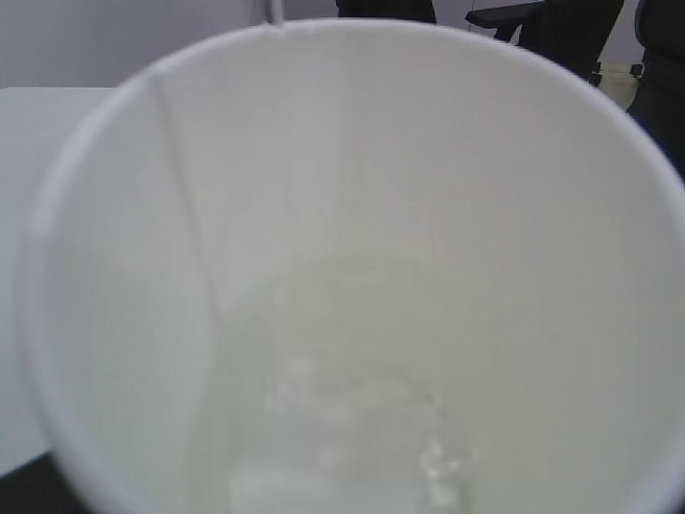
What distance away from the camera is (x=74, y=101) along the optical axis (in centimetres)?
63.9

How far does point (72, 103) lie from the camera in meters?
0.634

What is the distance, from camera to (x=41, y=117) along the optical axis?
0.608 m

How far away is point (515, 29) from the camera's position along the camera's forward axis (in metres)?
1.030
